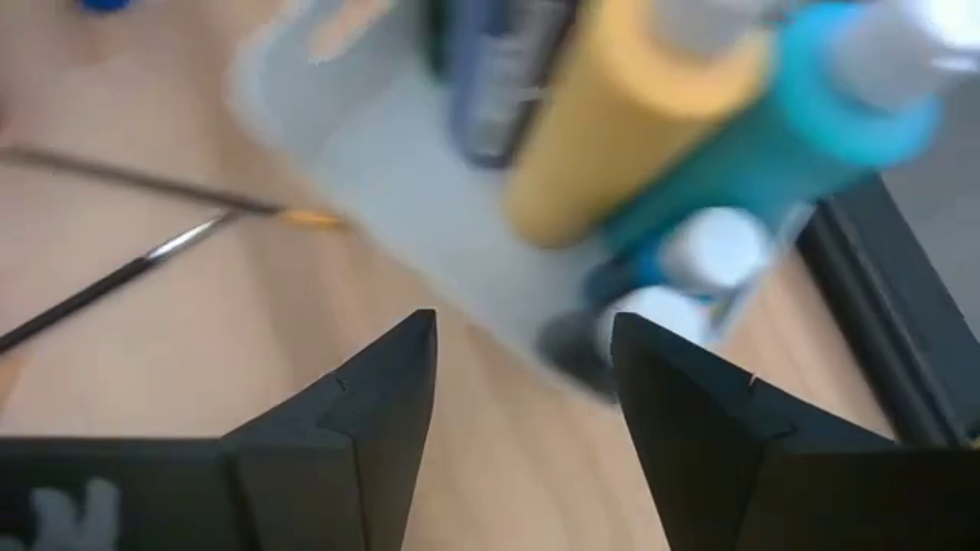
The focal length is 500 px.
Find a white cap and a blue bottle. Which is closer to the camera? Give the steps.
White cap: pixel (712, 253), depth: about 15.9 cm
Blue bottle: pixel (842, 121), depth: about 13.5 cm
Comparison: 13.5 < 15.9
Answer: blue bottle
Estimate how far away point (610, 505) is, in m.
0.237
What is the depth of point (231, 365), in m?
0.228
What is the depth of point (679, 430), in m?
0.078
